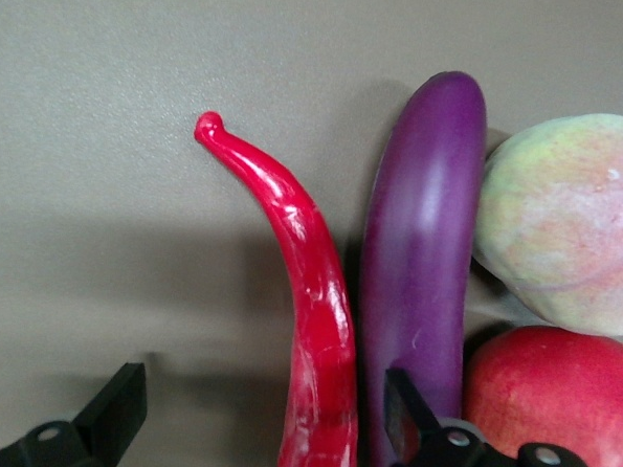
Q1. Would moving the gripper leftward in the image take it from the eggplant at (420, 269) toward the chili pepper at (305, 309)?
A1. Yes.

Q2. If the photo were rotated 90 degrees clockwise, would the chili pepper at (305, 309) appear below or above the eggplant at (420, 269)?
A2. Above.

